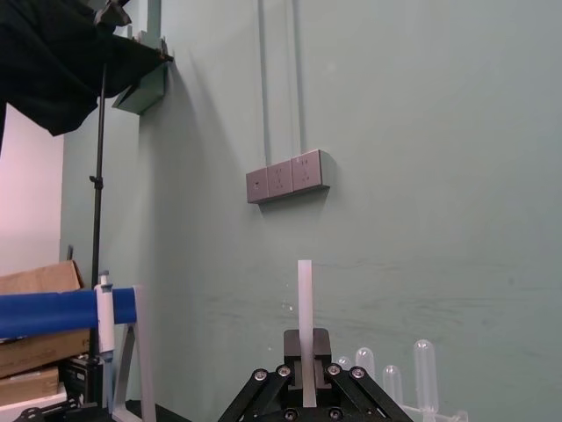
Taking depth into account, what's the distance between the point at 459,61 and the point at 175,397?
about 1305 mm
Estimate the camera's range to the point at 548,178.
about 536 mm
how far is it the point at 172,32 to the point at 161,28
about 122 mm
